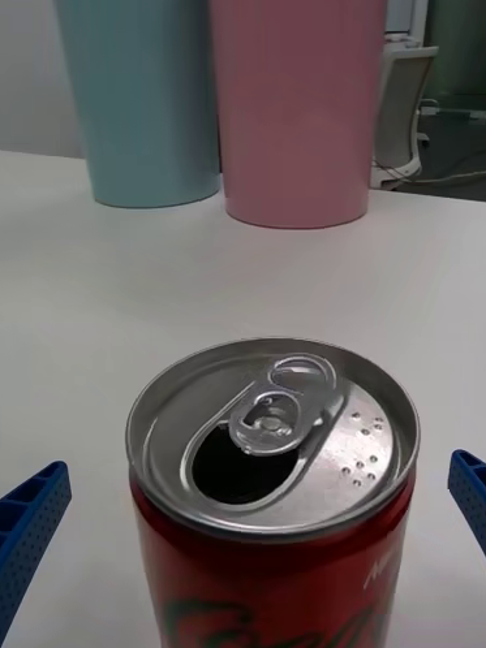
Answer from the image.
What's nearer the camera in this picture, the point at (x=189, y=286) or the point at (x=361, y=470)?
The point at (x=361, y=470)
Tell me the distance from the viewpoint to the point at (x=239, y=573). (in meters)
0.075 m
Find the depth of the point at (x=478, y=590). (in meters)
0.167 m
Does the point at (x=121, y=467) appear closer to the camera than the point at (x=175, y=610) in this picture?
No
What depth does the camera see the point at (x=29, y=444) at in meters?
0.240 m
